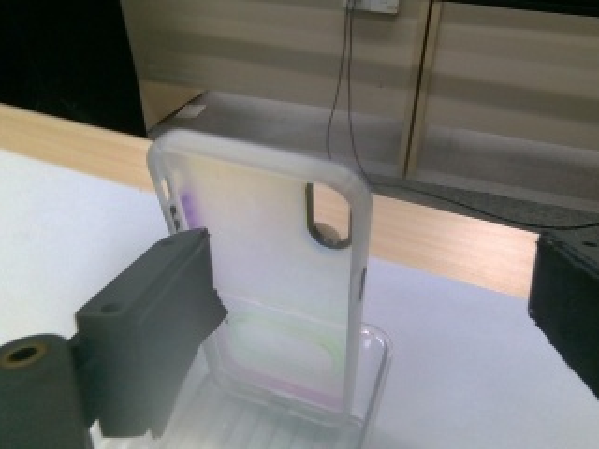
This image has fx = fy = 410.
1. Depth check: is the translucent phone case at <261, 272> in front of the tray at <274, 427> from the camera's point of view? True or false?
true
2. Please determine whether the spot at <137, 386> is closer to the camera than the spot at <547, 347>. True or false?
true
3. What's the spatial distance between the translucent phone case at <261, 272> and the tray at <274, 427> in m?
0.096
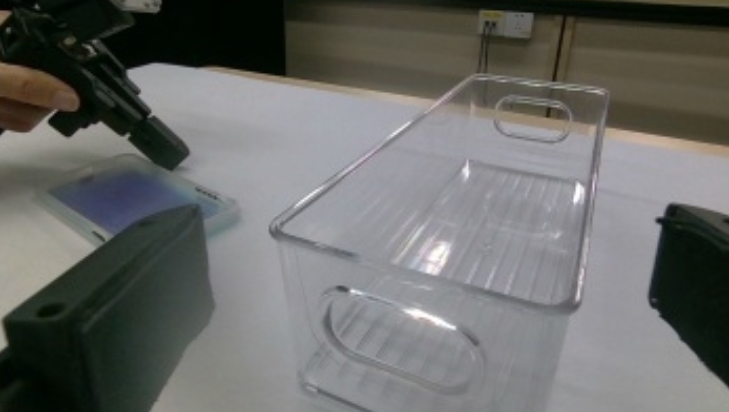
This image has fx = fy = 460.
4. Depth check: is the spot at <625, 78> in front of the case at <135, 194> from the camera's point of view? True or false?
false
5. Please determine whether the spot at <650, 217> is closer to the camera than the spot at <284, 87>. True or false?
true
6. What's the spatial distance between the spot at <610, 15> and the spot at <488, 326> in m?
1.088
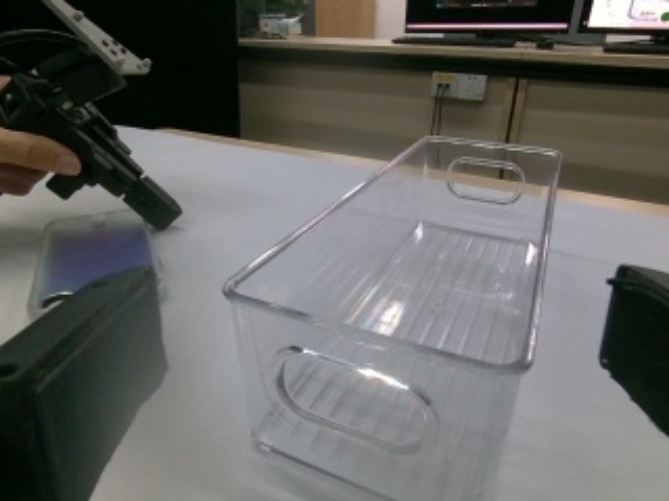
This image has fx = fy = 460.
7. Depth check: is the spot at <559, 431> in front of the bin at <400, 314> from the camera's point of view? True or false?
true
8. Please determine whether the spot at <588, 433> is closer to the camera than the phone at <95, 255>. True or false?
true
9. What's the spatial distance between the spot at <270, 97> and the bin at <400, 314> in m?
1.661
